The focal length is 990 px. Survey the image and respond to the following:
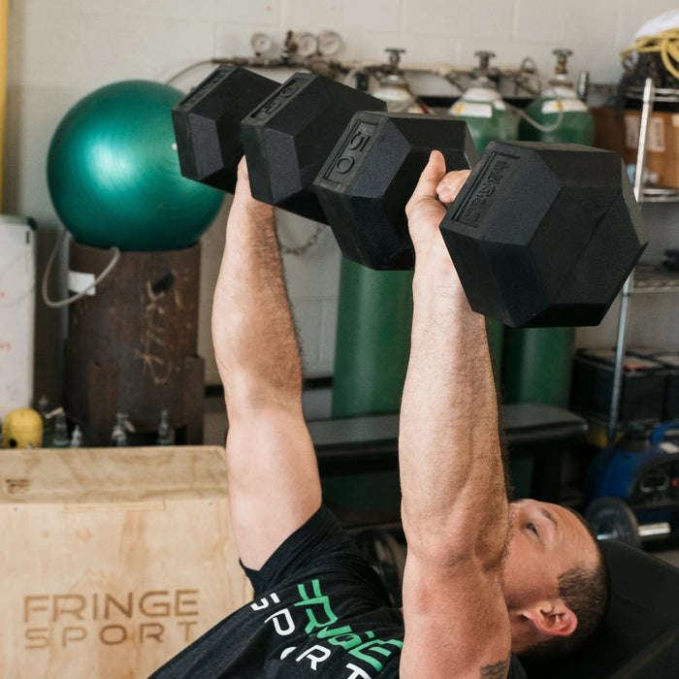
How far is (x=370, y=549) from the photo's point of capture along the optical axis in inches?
104

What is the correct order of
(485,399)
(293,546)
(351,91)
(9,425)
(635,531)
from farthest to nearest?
(635,531)
(9,425)
(293,546)
(351,91)
(485,399)

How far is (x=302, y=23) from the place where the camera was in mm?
3229

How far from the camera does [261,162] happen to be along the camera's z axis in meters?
1.19

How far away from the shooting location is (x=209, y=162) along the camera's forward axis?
4.77 ft

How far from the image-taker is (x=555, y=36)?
3613 millimetres

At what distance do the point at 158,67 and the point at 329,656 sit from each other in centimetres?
222

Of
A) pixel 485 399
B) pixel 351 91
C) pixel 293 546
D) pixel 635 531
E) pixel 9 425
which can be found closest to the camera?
pixel 485 399

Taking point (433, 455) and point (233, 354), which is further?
point (233, 354)

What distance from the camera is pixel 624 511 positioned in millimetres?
3227

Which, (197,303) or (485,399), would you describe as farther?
(197,303)

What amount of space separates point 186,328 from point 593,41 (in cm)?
196

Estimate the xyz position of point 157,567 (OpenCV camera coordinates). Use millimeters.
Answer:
(-414, 521, 2246)

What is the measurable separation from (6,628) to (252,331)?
3.49 ft

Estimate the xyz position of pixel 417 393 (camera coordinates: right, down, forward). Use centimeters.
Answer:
(8, 5, 99)

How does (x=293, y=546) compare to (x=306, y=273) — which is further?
(x=306, y=273)

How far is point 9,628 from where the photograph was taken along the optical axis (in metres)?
2.17

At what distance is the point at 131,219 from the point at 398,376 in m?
1.06

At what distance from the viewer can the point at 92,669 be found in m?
2.21

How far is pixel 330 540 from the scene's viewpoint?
158 cm

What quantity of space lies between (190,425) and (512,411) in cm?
112

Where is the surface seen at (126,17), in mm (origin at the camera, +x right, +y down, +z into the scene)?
(-649, -980, 3004)

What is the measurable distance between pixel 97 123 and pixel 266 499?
1.39 meters
